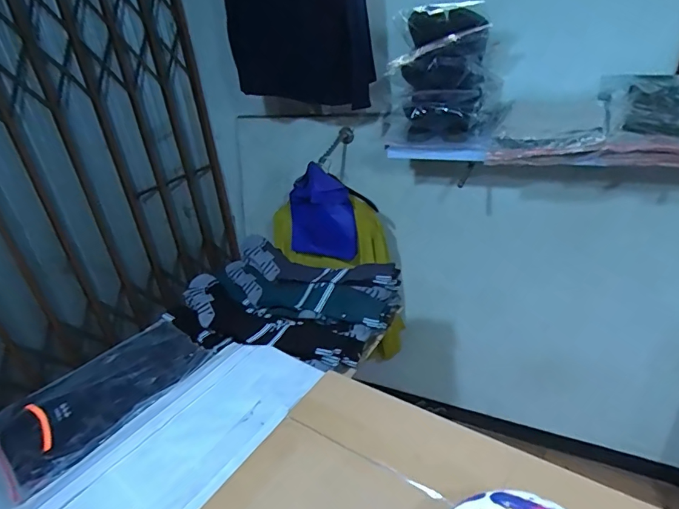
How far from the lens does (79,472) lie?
2.363 feet

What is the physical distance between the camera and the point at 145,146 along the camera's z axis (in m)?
2.122

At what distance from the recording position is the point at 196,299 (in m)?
1.191

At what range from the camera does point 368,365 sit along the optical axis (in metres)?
1.853

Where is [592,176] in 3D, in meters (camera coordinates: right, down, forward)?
(0.857, -0.264, 1.461)

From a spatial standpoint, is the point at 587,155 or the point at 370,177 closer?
the point at 587,155

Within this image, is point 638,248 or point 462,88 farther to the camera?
point 638,248

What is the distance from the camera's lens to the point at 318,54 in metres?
1.602

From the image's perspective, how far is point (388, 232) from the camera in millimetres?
1806

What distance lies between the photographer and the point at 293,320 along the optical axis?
1132 mm

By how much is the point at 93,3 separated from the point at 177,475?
201.6 centimetres

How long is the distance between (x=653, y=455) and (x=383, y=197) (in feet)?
4.464

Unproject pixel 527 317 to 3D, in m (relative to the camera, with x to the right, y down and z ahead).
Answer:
(0.755, 0.254, 1.738)

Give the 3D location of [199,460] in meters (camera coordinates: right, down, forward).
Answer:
(-0.226, 0.335, 0.718)

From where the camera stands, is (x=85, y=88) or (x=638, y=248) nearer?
(x=638, y=248)

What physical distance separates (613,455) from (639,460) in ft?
0.270

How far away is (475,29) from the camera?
1.189m

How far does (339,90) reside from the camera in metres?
1.667

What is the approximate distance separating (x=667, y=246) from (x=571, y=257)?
0.965 ft

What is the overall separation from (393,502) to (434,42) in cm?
116.4

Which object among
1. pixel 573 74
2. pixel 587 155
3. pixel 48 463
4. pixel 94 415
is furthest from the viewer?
pixel 573 74

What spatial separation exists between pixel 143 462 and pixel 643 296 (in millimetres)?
1609

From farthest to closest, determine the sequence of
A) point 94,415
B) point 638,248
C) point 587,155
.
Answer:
1. point 638,248
2. point 587,155
3. point 94,415
